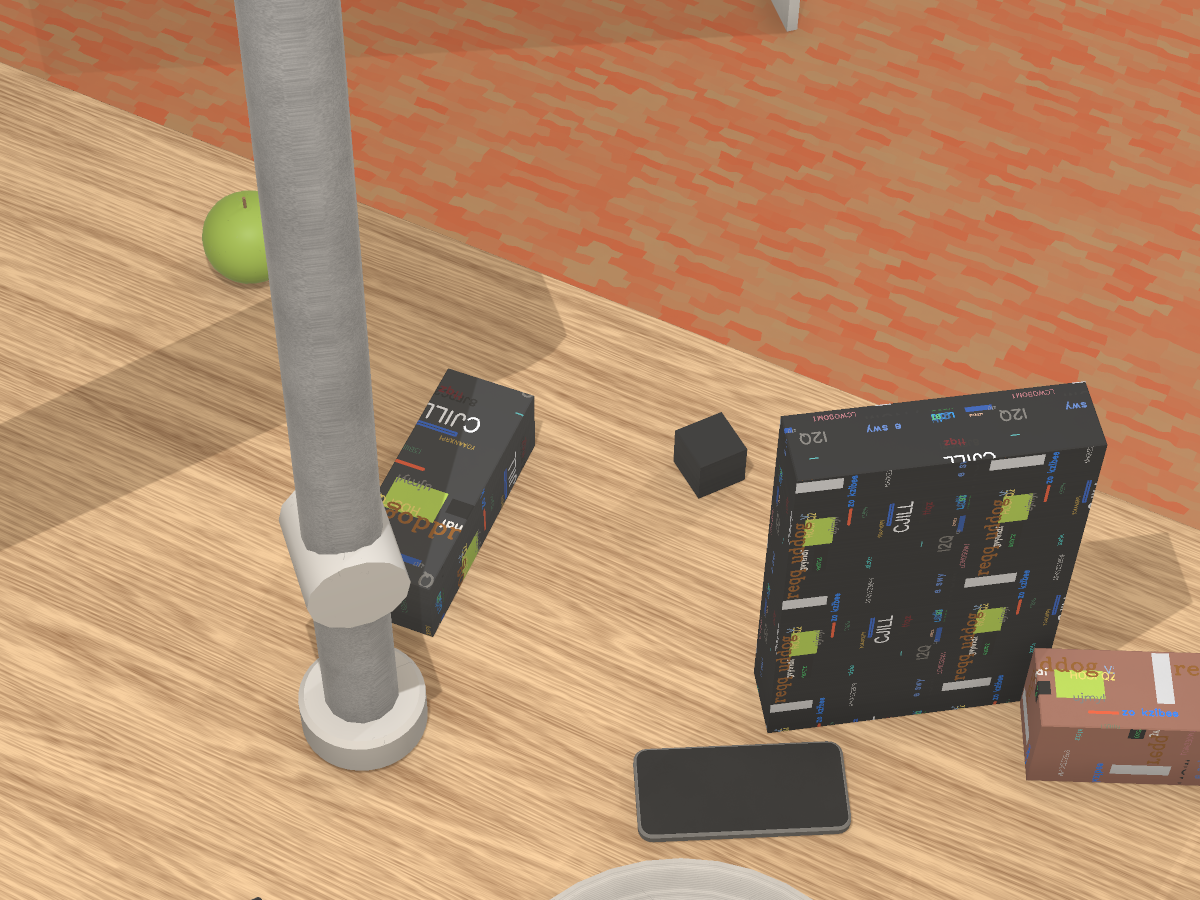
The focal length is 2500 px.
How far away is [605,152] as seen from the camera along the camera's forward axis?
306.7 cm

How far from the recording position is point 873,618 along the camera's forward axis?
63.07 inches

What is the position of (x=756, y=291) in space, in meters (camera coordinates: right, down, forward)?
(0.183, -0.186, 2.930)

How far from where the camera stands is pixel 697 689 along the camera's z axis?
67.61 inches

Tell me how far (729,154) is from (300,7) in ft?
6.338

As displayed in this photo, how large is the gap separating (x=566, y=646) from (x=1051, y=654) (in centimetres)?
33.2

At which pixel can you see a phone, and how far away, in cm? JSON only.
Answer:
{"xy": [741, 791], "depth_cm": 165.9}

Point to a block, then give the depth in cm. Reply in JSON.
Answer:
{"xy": [710, 455], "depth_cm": 179.3}

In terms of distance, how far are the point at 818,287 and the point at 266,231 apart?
66.58 inches

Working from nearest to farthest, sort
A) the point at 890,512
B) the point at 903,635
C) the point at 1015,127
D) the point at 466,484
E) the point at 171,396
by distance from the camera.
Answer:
1. the point at 890,512
2. the point at 903,635
3. the point at 466,484
4. the point at 171,396
5. the point at 1015,127

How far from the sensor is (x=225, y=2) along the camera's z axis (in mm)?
3227

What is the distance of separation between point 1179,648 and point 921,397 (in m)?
1.111

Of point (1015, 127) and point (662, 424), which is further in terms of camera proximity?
point (1015, 127)

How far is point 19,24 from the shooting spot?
10.492 feet

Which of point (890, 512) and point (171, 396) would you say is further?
point (171, 396)

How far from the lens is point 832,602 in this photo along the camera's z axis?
158.0 centimetres

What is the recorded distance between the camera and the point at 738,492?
182.1cm

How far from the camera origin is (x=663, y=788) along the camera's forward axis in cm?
166.0

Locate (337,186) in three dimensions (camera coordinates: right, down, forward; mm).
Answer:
(-133, -133, 1267)
